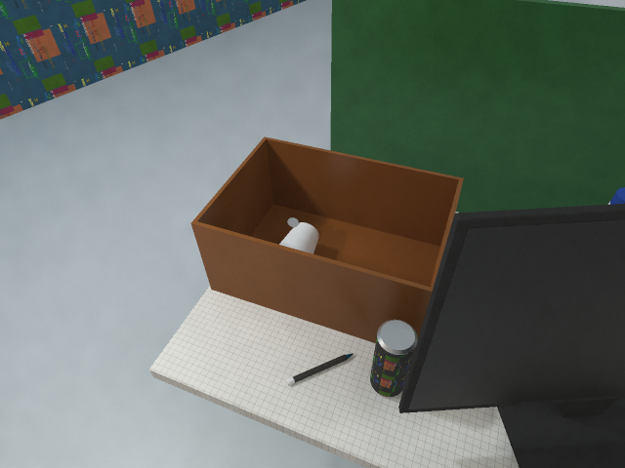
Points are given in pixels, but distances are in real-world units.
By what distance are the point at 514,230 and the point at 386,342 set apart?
0.953 feet

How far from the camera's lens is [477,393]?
0.510 metres

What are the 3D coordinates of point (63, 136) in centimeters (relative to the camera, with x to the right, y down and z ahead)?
(-134.0, -52.4, 232.4)

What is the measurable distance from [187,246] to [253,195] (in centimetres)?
97.6

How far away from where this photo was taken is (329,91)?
2623 mm

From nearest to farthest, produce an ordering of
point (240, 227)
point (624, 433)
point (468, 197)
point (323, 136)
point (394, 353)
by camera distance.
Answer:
point (394, 353)
point (624, 433)
point (240, 227)
point (468, 197)
point (323, 136)

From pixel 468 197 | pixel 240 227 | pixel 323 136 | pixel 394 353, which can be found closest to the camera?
pixel 394 353

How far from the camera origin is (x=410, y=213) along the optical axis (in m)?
0.825

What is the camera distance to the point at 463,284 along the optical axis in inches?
13.97

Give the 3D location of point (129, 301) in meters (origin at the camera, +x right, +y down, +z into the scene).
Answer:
(-0.657, 0.243, 1.547)

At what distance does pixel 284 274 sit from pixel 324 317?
107mm

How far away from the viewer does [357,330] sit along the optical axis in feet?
2.303

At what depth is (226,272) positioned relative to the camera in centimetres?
73.4

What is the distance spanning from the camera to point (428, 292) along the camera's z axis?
574 mm

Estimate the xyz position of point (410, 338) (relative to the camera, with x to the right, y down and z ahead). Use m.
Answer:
(0.128, 0.137, 0.563)

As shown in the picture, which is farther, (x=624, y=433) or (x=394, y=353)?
(x=624, y=433)

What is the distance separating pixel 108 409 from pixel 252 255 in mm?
925

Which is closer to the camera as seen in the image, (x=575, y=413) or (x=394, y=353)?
(x=394, y=353)

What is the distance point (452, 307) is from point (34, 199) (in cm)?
211.6

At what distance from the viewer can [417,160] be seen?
1.231m

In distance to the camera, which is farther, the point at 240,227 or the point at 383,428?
the point at 240,227

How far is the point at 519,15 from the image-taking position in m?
0.899

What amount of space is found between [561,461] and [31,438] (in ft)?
4.354
